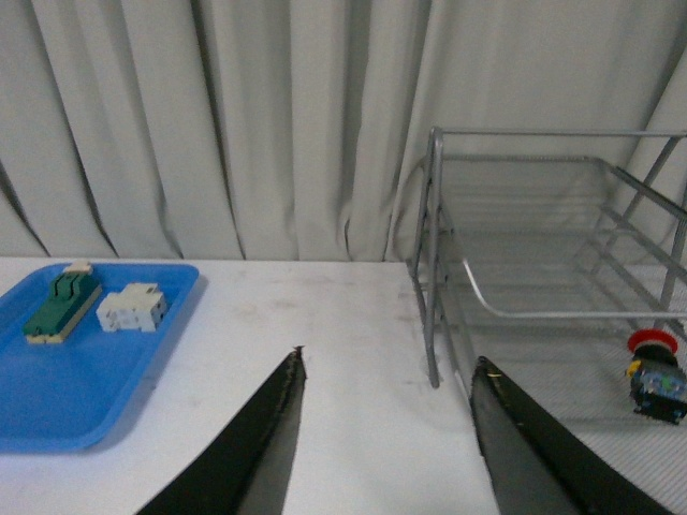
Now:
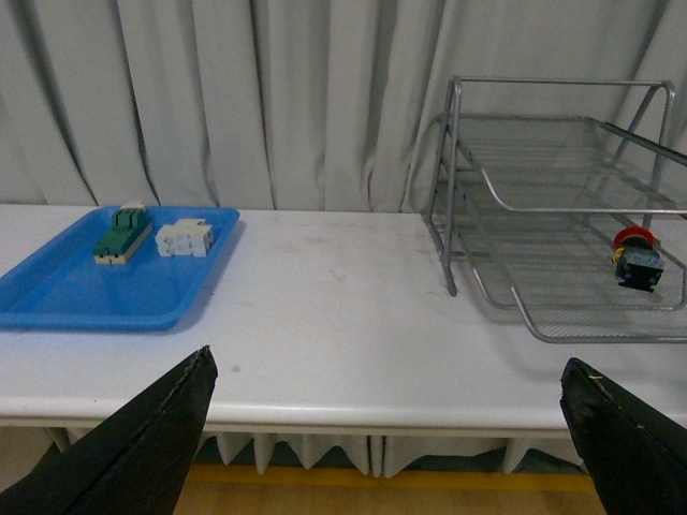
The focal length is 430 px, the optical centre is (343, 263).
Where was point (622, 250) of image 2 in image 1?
[638, 365]
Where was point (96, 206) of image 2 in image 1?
[45, 259]
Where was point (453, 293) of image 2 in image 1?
[435, 383]
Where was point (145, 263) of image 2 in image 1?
[86, 340]
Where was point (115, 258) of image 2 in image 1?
[50, 337]
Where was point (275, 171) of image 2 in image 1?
[240, 220]
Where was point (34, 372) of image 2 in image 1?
out of view
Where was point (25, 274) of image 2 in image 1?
out of view
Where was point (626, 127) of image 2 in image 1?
[642, 177]
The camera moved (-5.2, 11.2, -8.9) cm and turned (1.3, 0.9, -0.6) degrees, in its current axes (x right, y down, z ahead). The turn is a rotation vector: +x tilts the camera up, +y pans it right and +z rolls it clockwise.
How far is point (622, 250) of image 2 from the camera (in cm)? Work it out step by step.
Same point in image 1: (638, 365)
Lens distortion: small
Corrected for the turn = (638, 365) rotated by (-1.3, -0.9, 0.6) degrees = (629, 377)
Parallax in y = 377 - 250 = 127 px
Pixels from centre = 377 - 263 = 114 px
Depth = (focal length × move down - pixels from centre × move ahead) / parallax = (430 × 11.2 - 114 × (-8.9)) / 127 = (4816 - (-1014.6)) / 127 = 5830.6 / 127 = 45.9 cm
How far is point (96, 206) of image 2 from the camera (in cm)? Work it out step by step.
Same point in image 1: (45, 259)
Lens distortion: small
Corrected for the turn = (45, 259) rotated by (-1.3, -0.9, 0.6) degrees = (35, 266)
Parallax in x = 35 - 96 = -61 px
Pixels from centre = 35 - 343 = -308 px
Depth = (focal length × move right - pixels from centre × move ahead) / parallax = (430 × (-5.2) - (-308) × (-8.9)) / (-61) = (-2236 - 2741.2) / (-61) = -4977.2 / (-61) = 81.6 cm
